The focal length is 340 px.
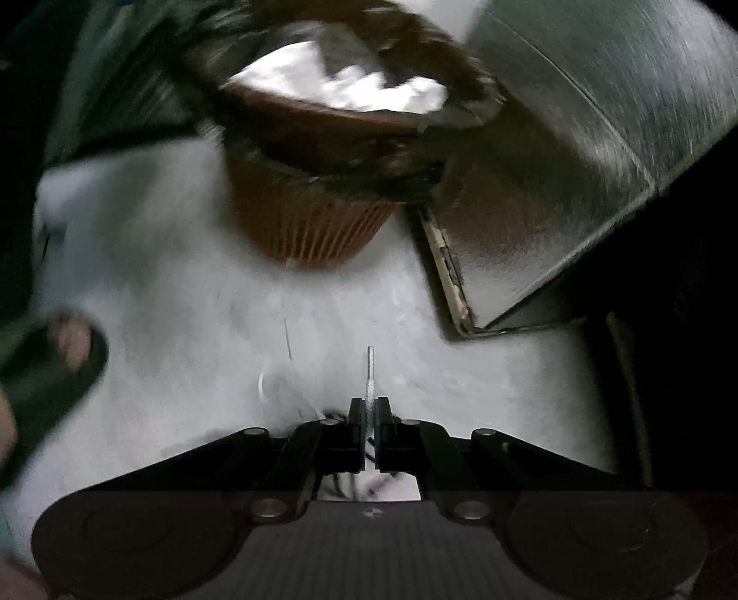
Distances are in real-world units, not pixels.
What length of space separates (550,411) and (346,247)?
382mm

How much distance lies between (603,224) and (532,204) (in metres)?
0.086

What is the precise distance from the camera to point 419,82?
1.057 feet

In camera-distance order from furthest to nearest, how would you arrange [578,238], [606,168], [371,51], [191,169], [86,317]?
1. [191,169]
2. [86,317]
3. [371,51]
4. [578,238]
5. [606,168]

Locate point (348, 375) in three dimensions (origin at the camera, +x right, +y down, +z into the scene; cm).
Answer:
(-2.3, 5.7, 39.5)

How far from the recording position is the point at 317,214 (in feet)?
1.040

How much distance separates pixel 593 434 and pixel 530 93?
0.519m

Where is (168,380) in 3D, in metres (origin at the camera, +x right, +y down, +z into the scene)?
(-0.221, 0.059, 0.329)

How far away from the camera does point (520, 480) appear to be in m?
0.061

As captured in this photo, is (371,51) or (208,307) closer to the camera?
(371,51)

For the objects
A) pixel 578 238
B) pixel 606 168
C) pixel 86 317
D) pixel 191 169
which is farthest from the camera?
pixel 191 169

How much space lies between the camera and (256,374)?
1.196 ft

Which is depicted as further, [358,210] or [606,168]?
[358,210]

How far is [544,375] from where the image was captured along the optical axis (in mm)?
483

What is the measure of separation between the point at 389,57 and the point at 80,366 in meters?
0.500

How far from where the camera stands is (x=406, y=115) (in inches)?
7.59

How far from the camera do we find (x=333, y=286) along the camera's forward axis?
43.3 cm

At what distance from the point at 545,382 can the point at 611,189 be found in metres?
0.347

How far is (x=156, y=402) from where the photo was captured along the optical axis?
31.6 cm

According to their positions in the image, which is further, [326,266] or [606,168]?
[326,266]

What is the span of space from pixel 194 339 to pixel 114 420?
13.8 cm

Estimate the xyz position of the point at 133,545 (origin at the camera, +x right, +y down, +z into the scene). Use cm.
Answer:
(-3.6, 3.4, 3.5)

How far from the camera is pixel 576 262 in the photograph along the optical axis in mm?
257
